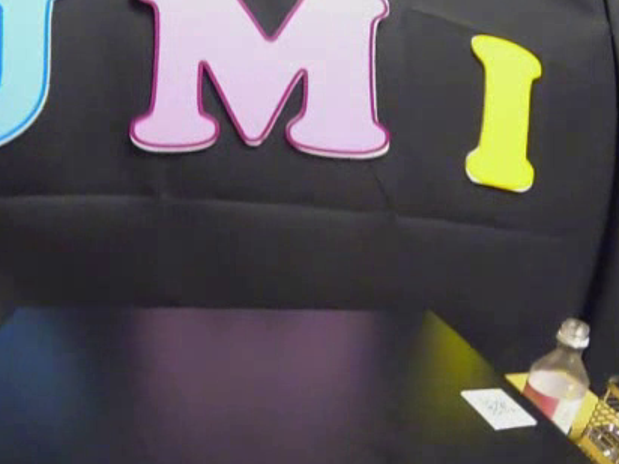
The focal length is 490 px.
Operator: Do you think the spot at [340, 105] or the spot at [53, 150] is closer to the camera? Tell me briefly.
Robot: Closer: the spot at [53, 150]
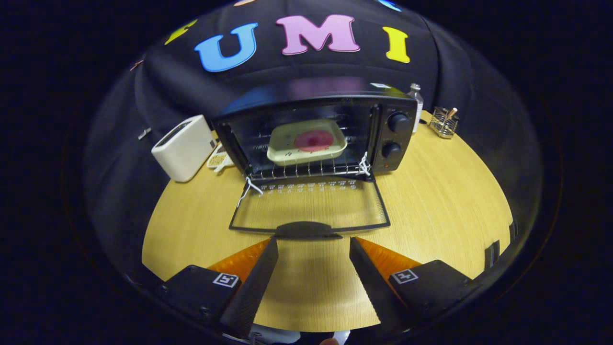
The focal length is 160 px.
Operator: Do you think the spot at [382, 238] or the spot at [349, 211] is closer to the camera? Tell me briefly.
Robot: Closer: the spot at [382, 238]
